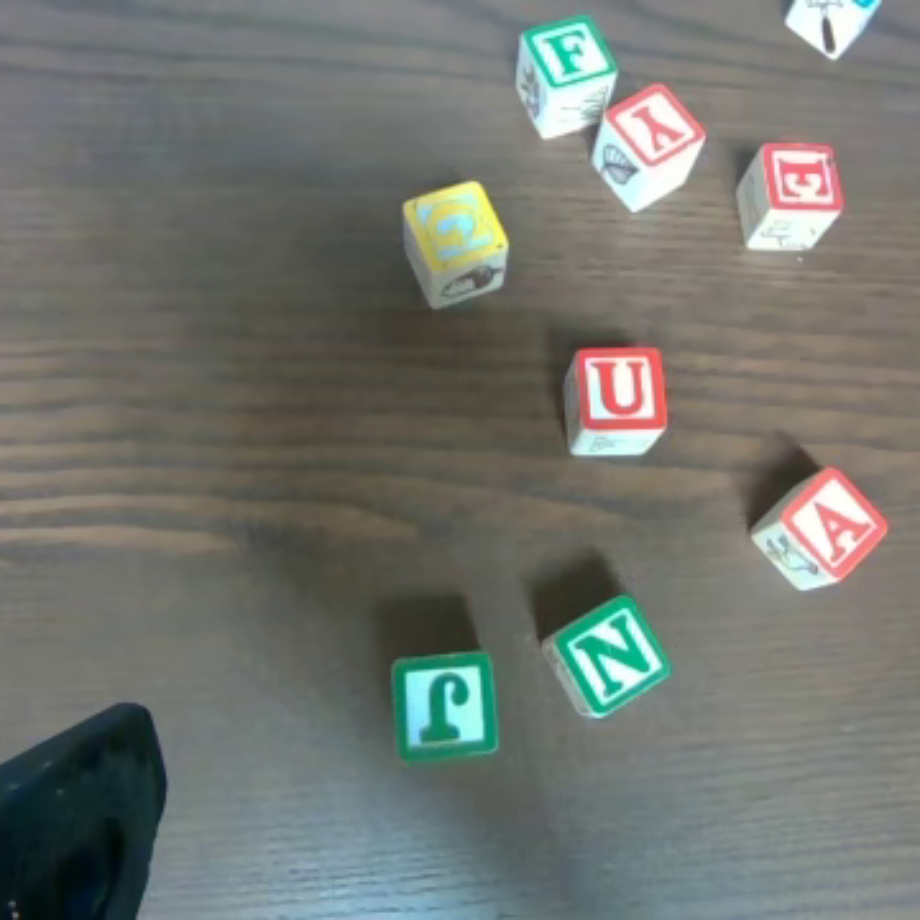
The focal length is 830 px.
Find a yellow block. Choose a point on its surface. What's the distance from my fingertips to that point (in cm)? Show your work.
Where the fingertips would meet: pixel (552, 755), depth ≈ 9.5 cm
Yellow block: pixel (456, 244), depth ≈ 29.4 cm
Ahead = object depth - fingertip depth = 29.4 - 9.5 = 19.9 cm
Right of the fingertips ≈ -3.6 cm
Down from the fingertips ≈ -11.1 cm
Total distance = √(ahead² + right² + down²) = √(19.9² + (-3.6)² + (-11.1)²) = 23.1 cm
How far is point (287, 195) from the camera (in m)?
0.324
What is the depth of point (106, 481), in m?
0.285
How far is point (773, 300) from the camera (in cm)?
34.1
